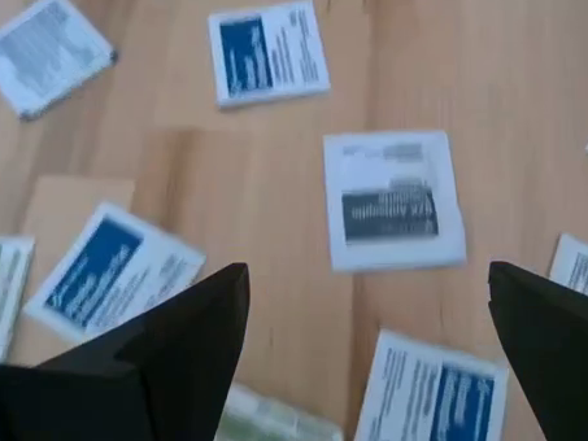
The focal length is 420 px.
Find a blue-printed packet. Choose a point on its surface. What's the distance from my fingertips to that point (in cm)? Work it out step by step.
Where the fingertips would meet: pixel (373, 284), depth: about 11.0 cm
Blue-printed packet: pixel (127, 266), depth: about 16.2 cm
Ahead = object depth - fingertip depth = 16.2 - 11.0 = 5.2 cm
Right of the fingertips: about -9.0 cm
Down from the fingertips: about 0.2 cm
Distance = sqrt(ahead^2 + right^2 + down^2) = sqrt(5.2^2 + (-9.0)^2 + 0.2^2) = 10.4 cm
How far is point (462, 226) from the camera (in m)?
0.168
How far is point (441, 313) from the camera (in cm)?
15.8
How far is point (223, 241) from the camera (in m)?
0.165
